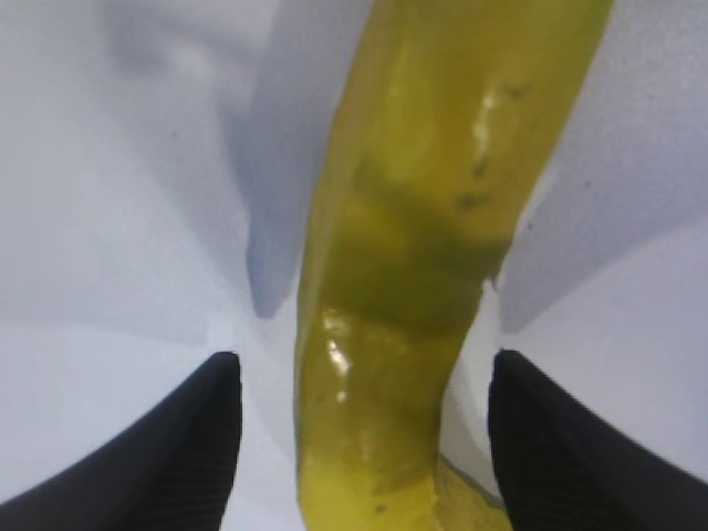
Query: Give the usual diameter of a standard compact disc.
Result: A standard compact disc is 12 cm in diameter.
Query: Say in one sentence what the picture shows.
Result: The picture is a blurry close-up of a glossy yellow-olive object, probably a banana, lying on a pale surface between two dark gripper fingers.
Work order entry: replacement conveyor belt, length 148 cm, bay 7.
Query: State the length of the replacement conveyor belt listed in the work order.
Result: The replacement conveyor belt is 148 cm long.
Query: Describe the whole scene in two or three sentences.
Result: A long, shiny, yellow-olive object with a few brown spots, which looks like a banana, runs from the top of the view down to the bottom over a pale, whitish surface. Two dark gripper fingers reach in from the lower left and lower right, one on either side of it. Soft bluish-grey shadows fall on the surface, and the picture is somewhat blurry.
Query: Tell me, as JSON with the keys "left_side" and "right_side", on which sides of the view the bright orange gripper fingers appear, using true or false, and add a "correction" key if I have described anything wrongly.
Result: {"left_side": true, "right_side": true, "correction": "The gripper fingers are dark, nearly black, not bright orange."}
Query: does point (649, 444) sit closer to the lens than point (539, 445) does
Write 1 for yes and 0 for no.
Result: 0
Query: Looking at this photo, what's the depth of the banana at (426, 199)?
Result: 0.073 metres
